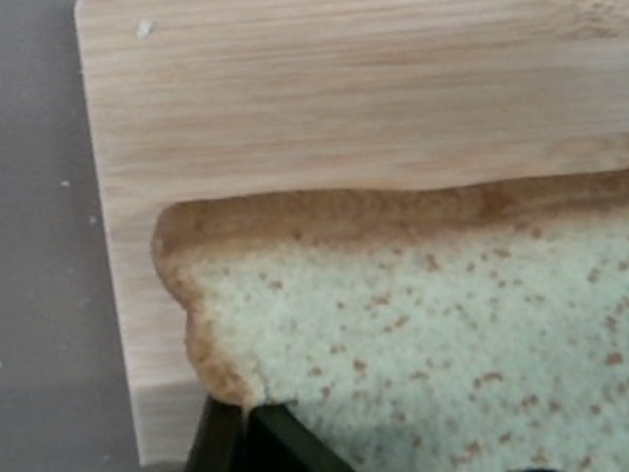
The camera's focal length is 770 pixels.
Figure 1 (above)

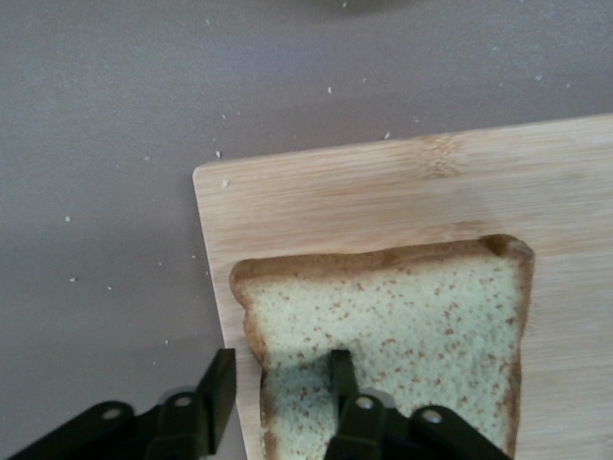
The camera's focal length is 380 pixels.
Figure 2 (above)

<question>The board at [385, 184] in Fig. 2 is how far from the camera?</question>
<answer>157 mm</answer>
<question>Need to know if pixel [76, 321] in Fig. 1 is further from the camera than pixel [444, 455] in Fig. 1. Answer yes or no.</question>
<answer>Yes</answer>
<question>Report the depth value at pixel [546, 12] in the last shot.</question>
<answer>154 mm</answer>
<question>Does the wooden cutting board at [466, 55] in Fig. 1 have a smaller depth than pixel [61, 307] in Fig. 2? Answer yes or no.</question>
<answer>Yes</answer>
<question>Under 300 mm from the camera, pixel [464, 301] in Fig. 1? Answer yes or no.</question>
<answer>Yes</answer>
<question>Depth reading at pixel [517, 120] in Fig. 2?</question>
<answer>163 mm</answer>
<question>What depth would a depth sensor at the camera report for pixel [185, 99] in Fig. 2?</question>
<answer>165 mm</answer>
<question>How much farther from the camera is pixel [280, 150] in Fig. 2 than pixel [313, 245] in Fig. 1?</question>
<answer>23 mm</answer>
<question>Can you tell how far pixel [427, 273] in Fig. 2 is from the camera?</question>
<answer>148 mm</answer>
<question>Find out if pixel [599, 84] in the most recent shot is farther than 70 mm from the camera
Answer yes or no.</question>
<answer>Yes</answer>
